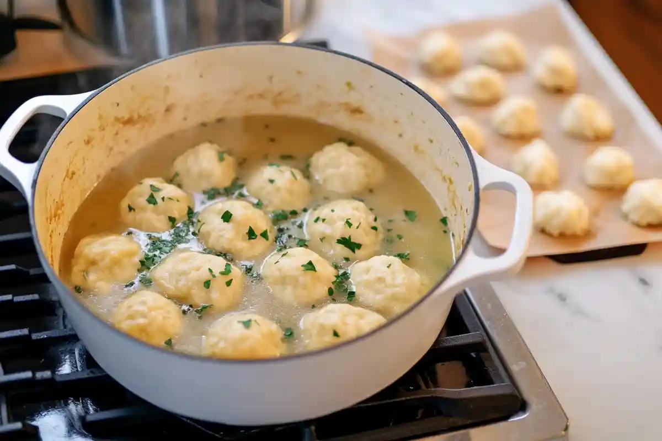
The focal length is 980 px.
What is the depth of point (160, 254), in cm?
65.9
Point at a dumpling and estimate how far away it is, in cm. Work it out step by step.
Pixel: (199, 280)
Edge pixels: (152, 269), (242, 289)
Apparent size = sqrt((242 - 152)**2 + (289 - 269)**2) = 92 px
Actual size ~ 5.9 cm
Depth = focal length * actual size / apparent size = 980 * 5.9 / 92 = 62.8 cm
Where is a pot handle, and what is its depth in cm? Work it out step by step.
Pixel: (517, 236)
Edge pixels: (482, 281), (515, 174)
Apparent size = sqrt((515 - 482)**2 + (281 - 174)**2) = 112 px
Actual size ~ 6.1 cm
Depth = focal length * actual size / apparent size = 980 * 6.1 / 112 = 53.4 cm
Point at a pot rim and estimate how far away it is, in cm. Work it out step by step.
Pixel: (281, 358)
Edge pixels: (33, 229), (476, 196)
Apparent size = sqrt((476 - 33)**2 + (229 - 196)**2) = 444 px
Actual size ~ 23.5 cm
Depth = focal length * actual size / apparent size = 980 * 23.5 / 444 = 51.9 cm
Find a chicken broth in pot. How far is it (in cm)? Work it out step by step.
Pixel: (256, 241)
Edge pixels: (63, 251), (447, 230)
Apparent size = sqrt((447 - 63)**2 + (251 - 230)**2) = 385 px
Actual size ~ 26.1 cm
Depth = focal length * actual size / apparent size = 980 * 26.1 / 385 = 66.4 cm
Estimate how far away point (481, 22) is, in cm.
94.2
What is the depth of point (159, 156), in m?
0.73
